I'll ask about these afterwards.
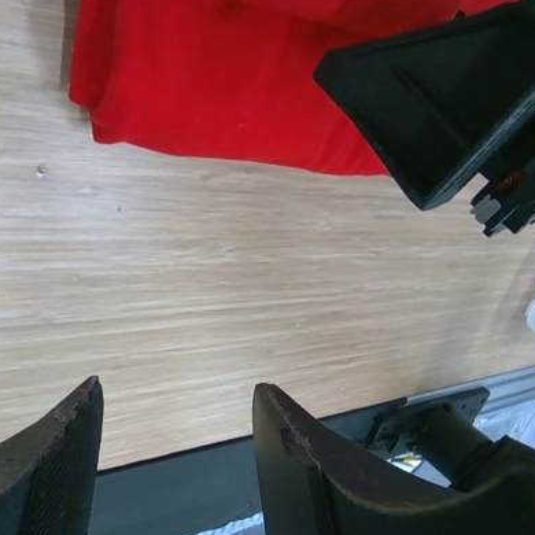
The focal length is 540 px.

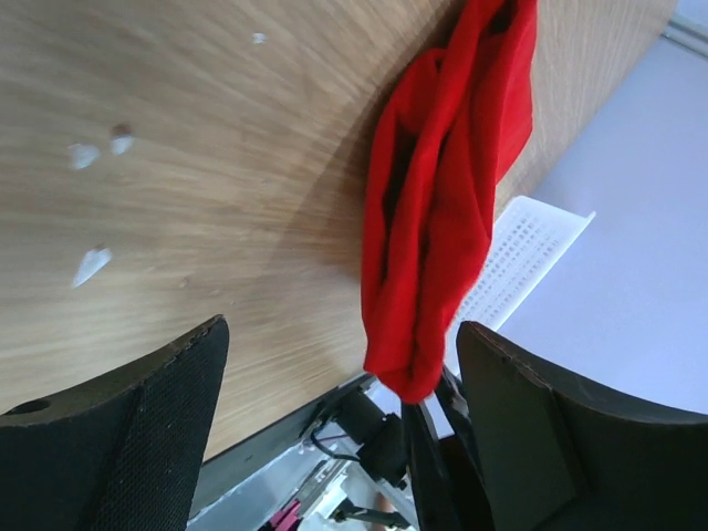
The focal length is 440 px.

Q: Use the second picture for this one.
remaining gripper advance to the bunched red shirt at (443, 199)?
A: 74 mm
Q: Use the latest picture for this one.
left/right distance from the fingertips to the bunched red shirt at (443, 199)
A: right by 46 mm
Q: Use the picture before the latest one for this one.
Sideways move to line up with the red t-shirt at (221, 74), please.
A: right by 16 mm
